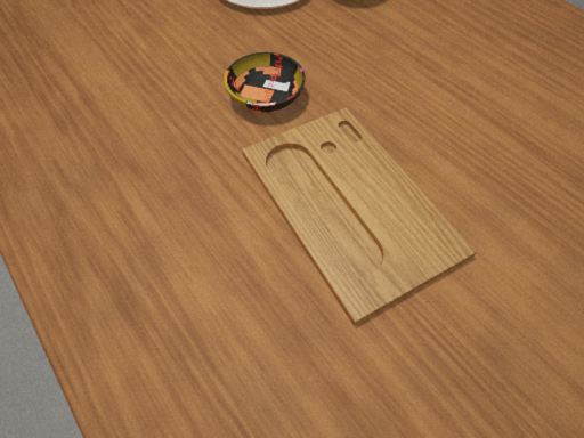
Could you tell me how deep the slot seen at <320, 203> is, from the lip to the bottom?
approx. 0.7 cm
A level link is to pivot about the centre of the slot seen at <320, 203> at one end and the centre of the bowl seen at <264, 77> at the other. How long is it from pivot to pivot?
approx. 15.2 cm
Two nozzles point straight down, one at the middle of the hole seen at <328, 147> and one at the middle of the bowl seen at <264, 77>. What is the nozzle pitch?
approx. 10.1 cm
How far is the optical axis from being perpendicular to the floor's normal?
approx. 57 degrees
